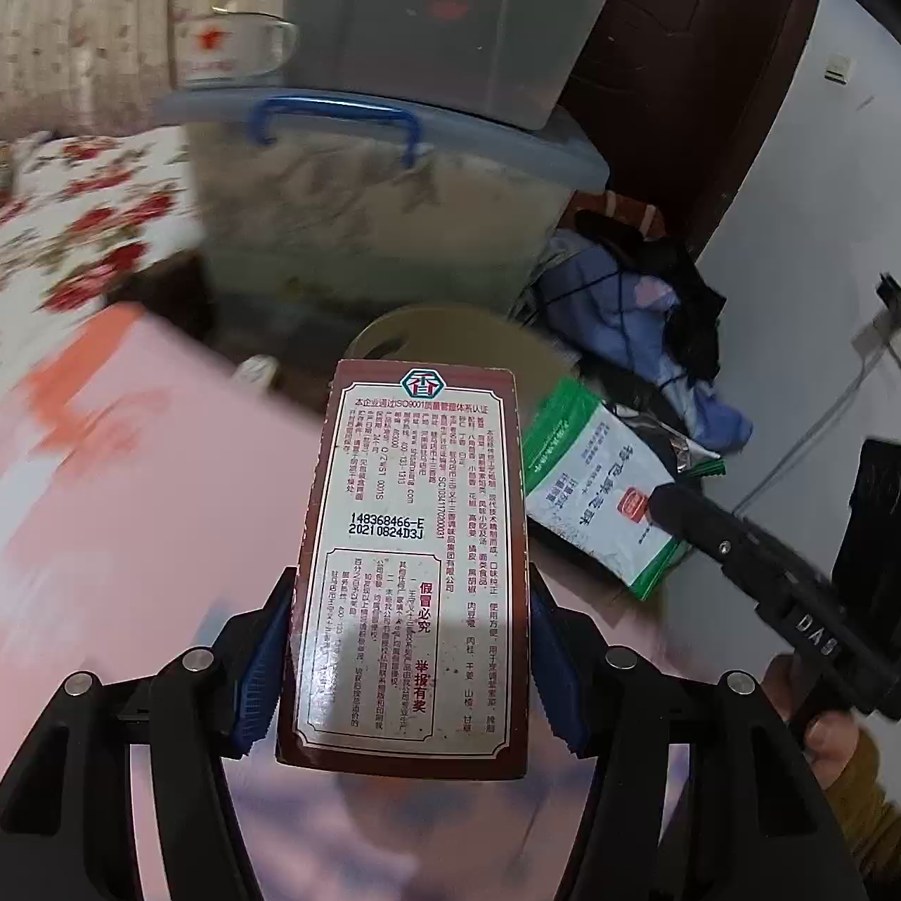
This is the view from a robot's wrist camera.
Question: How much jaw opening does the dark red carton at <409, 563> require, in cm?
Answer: 5.6 centimetres

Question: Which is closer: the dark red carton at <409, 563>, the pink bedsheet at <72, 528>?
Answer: the dark red carton

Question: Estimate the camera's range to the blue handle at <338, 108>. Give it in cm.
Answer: 24.8 centimetres

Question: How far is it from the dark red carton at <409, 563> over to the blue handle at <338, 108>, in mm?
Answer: 347 millimetres

